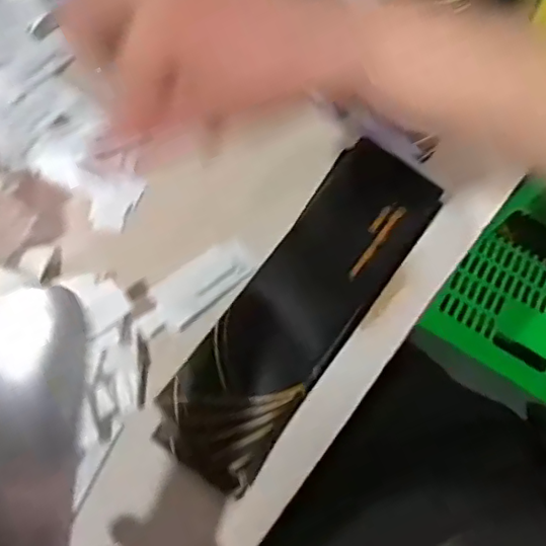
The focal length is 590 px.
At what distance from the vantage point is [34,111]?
498 millimetres

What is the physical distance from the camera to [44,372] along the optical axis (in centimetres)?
29.9

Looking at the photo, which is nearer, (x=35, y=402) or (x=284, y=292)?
(x=35, y=402)

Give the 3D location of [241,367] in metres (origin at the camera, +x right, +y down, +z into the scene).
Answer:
(-0.024, 0.070, 0.459)

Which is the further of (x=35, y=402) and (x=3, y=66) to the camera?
(x=3, y=66)

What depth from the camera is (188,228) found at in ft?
1.662

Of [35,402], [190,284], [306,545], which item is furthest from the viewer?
[190,284]

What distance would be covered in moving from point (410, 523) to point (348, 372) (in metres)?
0.120

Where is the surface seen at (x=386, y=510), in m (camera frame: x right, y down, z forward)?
(0.081, 0.168, 0.448)

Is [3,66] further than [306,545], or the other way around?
[3,66]

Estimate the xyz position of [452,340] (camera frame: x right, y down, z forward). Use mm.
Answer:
(308, 114, 1042)

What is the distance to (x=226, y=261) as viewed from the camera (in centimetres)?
48.7

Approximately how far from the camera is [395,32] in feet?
0.966

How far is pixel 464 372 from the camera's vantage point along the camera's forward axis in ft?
3.412

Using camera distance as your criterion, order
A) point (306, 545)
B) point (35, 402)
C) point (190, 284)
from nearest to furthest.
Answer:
point (35, 402) < point (306, 545) < point (190, 284)

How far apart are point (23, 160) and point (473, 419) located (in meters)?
0.418

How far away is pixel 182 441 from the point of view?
45.0 cm

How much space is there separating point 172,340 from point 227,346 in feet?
0.156

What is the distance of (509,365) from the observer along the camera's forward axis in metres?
1.025

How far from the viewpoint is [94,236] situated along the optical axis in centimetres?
49.5

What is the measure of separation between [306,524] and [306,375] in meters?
0.102

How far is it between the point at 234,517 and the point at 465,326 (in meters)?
0.696

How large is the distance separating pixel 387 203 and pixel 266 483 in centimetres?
24.4
